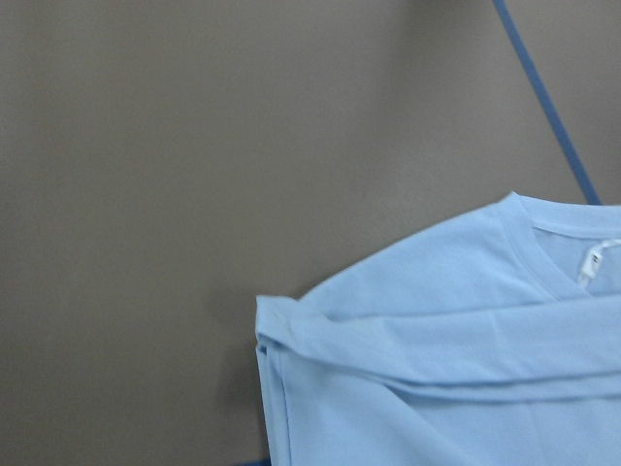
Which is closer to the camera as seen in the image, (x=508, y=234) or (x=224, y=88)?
(x=508, y=234)

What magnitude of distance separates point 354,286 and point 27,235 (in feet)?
0.589

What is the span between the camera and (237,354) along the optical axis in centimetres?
23.0

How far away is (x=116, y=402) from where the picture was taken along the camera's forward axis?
21.5cm

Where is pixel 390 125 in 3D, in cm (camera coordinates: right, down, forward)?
(5.3, -7.4, 30.2)

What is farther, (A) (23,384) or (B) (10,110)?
(B) (10,110)

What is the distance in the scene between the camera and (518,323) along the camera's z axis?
0.252m

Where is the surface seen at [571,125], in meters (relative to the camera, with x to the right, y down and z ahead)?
(0.185, -0.078, 0.321)

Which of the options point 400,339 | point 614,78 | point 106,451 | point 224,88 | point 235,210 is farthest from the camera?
point 614,78

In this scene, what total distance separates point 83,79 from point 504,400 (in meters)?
0.313

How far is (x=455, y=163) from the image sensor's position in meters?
0.295

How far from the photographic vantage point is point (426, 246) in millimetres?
265

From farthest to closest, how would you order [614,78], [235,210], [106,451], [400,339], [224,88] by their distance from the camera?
[614,78]
[224,88]
[235,210]
[400,339]
[106,451]

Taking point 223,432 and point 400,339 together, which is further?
point 400,339

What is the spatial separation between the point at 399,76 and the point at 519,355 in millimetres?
201

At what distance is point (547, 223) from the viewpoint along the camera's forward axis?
0.283 m

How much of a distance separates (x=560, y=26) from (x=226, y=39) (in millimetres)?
267

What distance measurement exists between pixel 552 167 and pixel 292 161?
0.175 m

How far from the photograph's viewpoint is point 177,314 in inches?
9.25

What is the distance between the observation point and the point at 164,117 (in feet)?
0.933

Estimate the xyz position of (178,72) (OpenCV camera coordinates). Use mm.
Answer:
(-88, -109, 300)

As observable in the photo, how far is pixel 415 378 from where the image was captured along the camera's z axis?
9.12 inches

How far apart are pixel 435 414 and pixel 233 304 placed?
0.386 ft
